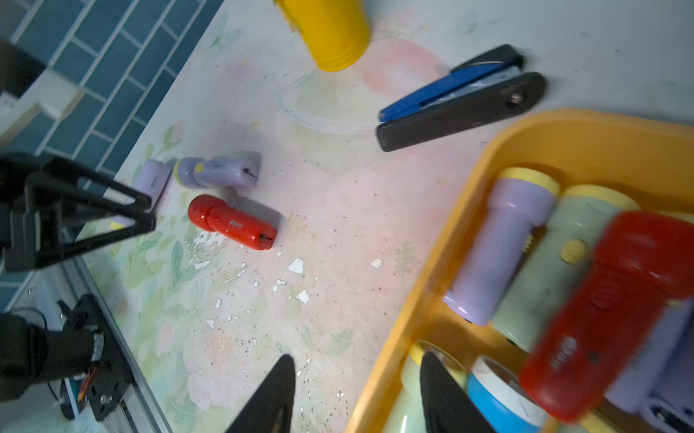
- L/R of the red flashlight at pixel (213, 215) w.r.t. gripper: Left
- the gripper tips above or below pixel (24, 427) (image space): Above
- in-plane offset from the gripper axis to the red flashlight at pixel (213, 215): 180mm left and 44mm down
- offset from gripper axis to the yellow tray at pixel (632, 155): 190mm right and 53mm up
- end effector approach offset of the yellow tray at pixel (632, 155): 107mm
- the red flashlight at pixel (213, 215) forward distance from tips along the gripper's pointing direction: 224mm
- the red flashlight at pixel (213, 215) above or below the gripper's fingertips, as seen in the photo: Above
